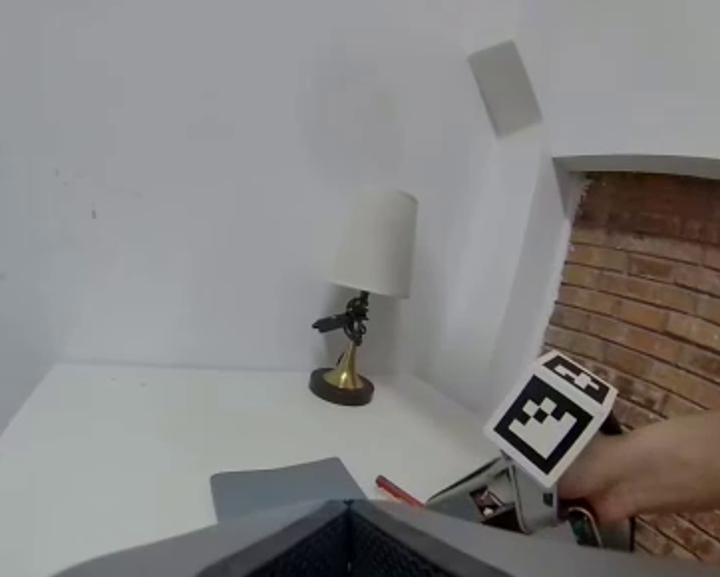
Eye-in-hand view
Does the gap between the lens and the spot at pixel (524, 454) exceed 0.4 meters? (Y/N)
N
